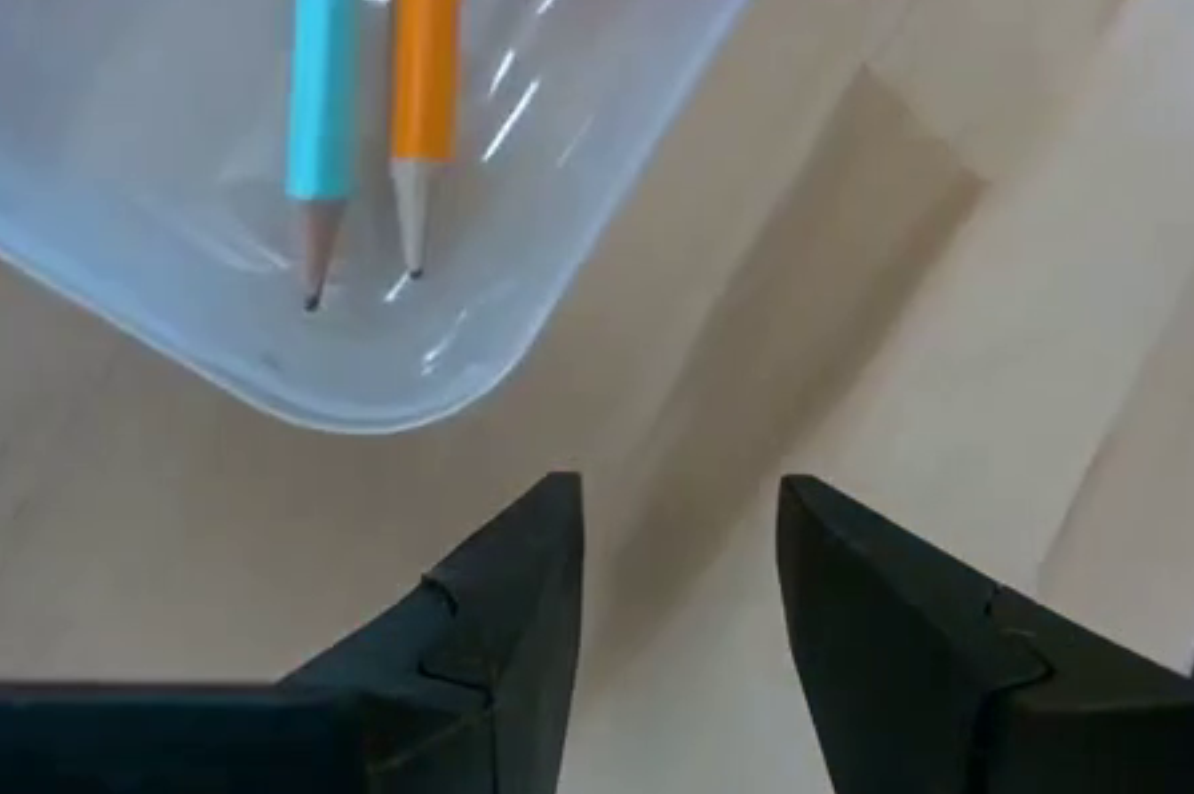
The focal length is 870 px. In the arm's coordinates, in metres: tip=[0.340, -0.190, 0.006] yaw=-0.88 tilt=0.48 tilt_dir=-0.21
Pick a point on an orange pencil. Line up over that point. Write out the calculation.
Orange pencil: pixel (425, 65)
Where the gripper would land: (630, 488)
Offset right in the picture ≈ -0.031 m
Offset up in the picture ≈ 0.055 m
Picture right, in the arm's axes = (cos(yaw), sin(yaw)) = (cos(-0.88), sin(-0.88)) = (0.637, -0.771)
Picture up, in the arm's axes = (-sin(yaw), cos(yaw)) = (0.771, 0.637)
Move = offset right × picture right + offset up × picture up = -0.031 × (0.637, -0.771) + 0.055 × (0.771, 0.637) = (0.023, 0.059) m
Goal = tip + move = (0.340, -0.190) + (0.023, 0.059) = (0.363, -0.131) m
Distance to move = √(0.023² + 0.059²) = 0.063 m
Lined up before moving (within 0.02 m)? 0.063 ≥ 0.02, so no
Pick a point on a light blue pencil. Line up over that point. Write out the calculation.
Light blue pencil: pixel (321, 78)
Where the gripper would land: (630, 488)
Offset right in the picture ≈ -0.043 m
Offset up in the picture ≈ 0.053 m
Picture right, in the arm's axes = (cos(yaw), sin(yaw)) = (cos(-0.88), sin(-0.88)) = (0.637, -0.771)
Picture up, in the arm's axes = (-sin(yaw), cos(yaw)) = (0.771, 0.637)
Move = offset right × picture right + offset up × picture up = -0.043 × (0.637, -0.771) + 0.053 × (0.771, 0.637) = (0.013, 0.067) m
Goal = tip + move = (0.340, -0.190) + (0.013, 0.067) = (0.353, -0.123) m
Distance to move = √(0.013² + 0.067²) = 0.068 m
Lined up before moving (within 0.02 m)? 0.068 ≥ 0.02, so no
